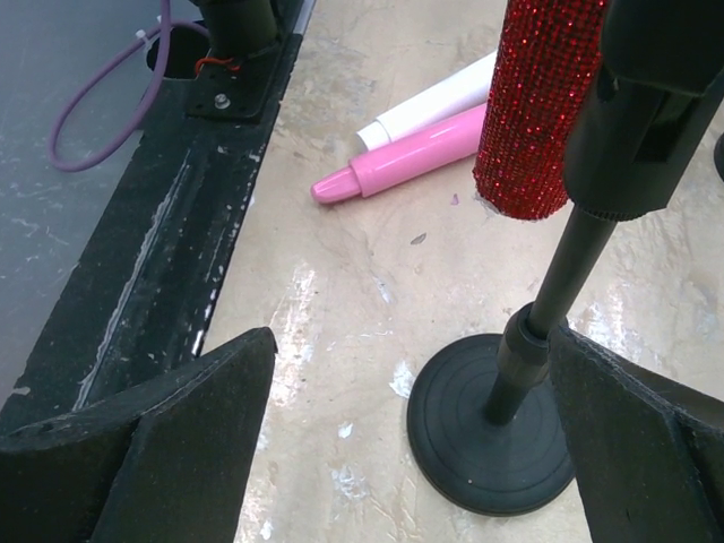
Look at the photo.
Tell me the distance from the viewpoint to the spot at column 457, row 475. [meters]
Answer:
It's 0.275 meters away.
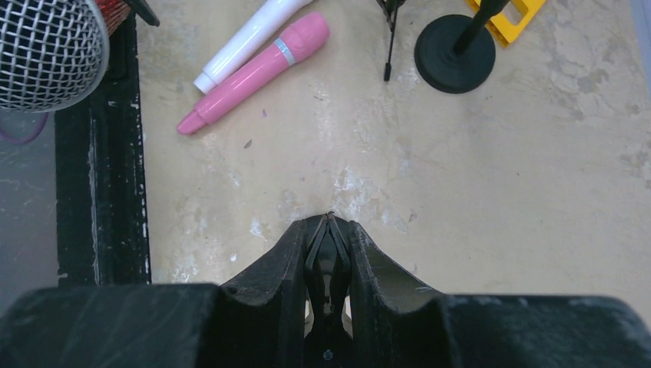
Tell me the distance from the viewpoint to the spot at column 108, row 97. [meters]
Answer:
It's 0.446 meters away.
